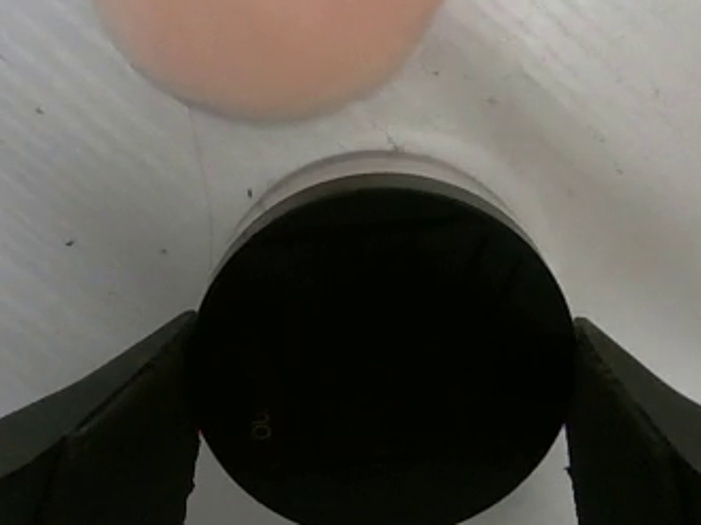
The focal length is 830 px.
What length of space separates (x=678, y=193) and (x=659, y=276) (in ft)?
0.05

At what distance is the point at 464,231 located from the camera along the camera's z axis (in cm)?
12.6

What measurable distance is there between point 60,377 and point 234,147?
5.6 cm

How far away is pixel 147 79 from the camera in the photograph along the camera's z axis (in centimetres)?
14.3

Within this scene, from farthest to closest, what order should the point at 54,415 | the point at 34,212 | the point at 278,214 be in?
the point at 34,212 > the point at 278,214 > the point at 54,415

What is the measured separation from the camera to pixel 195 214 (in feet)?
0.50

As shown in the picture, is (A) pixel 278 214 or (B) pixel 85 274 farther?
(B) pixel 85 274

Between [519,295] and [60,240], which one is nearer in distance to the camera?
[519,295]

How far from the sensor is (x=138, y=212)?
0.15m

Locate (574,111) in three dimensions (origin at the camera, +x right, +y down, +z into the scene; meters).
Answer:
(0.040, -0.027, 0.145)

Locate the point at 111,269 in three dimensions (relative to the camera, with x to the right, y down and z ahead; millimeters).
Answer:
(-43, 1, 155)

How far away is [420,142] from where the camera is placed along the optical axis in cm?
14.7

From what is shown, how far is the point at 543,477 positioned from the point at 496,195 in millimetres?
61

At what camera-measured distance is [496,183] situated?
5.89 inches

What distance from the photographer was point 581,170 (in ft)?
0.49

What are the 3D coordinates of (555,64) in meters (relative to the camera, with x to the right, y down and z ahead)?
(0.036, -0.035, 0.143)

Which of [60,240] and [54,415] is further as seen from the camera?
[60,240]

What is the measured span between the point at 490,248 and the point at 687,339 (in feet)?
0.19

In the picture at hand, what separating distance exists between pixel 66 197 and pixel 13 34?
29 mm

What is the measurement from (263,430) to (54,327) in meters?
0.05

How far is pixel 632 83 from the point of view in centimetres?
14.4

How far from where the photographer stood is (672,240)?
153mm

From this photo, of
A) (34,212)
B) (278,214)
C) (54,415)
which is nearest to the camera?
(54,415)
